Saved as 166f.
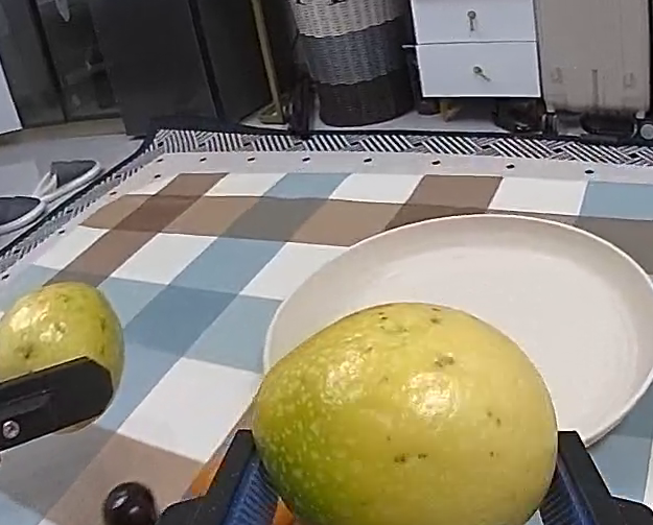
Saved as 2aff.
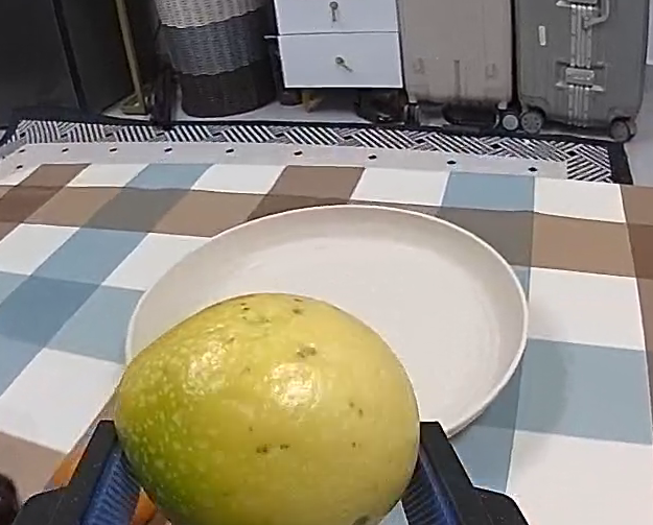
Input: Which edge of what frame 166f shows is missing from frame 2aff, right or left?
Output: Left
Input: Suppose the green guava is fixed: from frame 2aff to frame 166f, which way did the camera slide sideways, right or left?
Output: Left
